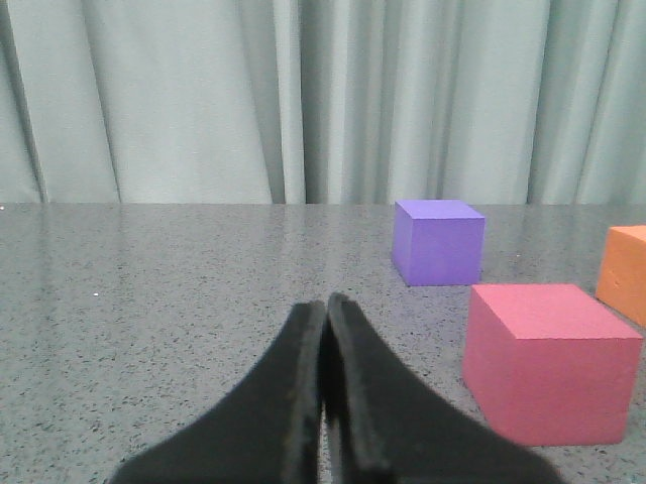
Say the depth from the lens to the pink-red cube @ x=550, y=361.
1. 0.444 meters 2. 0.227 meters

2

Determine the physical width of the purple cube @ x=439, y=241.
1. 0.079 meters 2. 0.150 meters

1

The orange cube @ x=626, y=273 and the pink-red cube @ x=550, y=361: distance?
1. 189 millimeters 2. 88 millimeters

1

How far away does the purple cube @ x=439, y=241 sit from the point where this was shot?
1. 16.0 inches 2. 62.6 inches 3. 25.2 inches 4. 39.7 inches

1

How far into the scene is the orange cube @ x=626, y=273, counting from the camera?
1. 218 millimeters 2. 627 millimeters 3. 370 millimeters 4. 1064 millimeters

3

